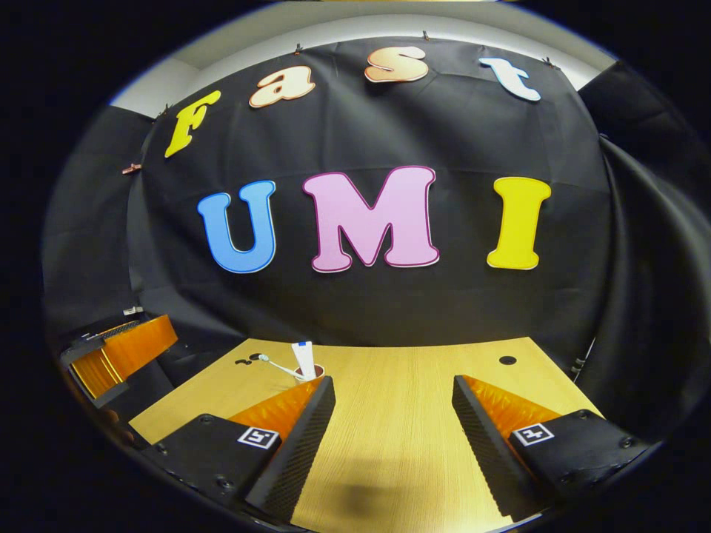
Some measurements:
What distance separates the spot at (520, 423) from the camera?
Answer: Roughly 62 mm
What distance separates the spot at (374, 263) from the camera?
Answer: Roughly 651 mm
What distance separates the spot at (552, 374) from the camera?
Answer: Roughly 422 mm
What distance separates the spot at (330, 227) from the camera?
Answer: Roughly 638 mm
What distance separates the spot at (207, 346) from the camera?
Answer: Roughly 870 mm
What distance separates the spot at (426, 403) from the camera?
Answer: Roughly 461 mm
